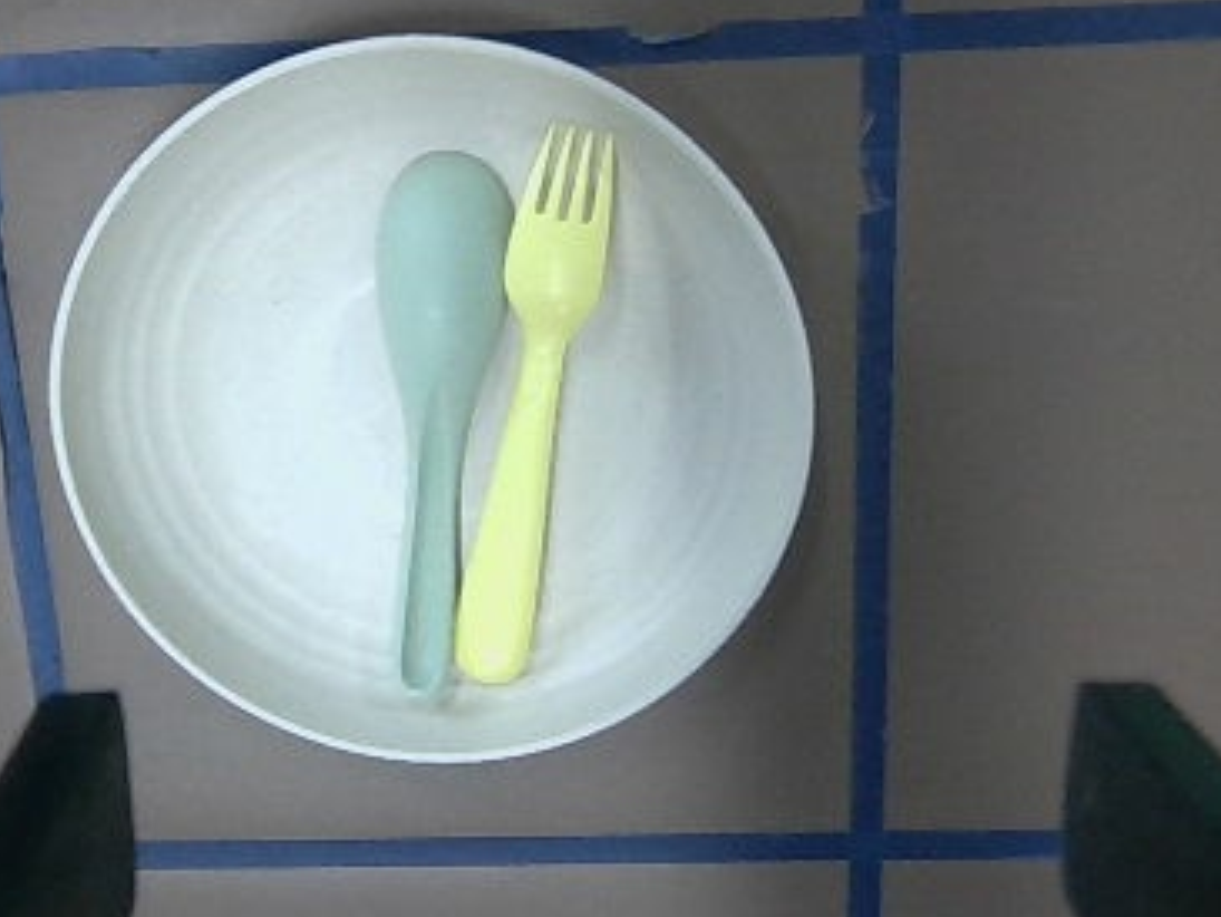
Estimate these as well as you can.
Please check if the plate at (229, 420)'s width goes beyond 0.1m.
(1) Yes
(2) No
1
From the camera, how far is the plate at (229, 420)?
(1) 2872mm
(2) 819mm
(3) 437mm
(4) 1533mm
3
